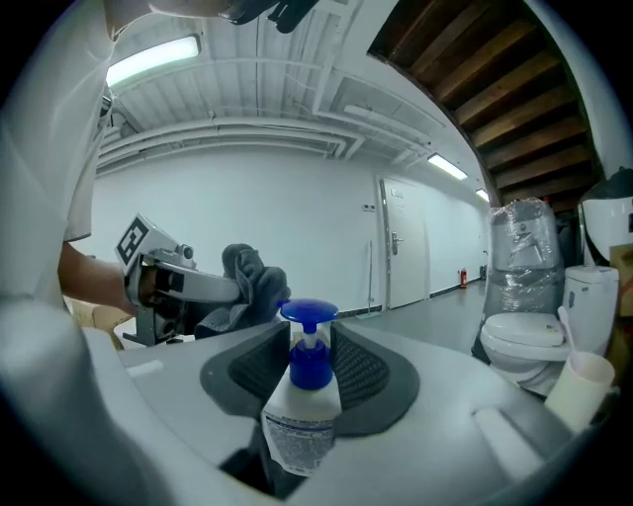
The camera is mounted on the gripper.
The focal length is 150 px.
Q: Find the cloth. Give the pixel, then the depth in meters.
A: 252,282, 0.15 m
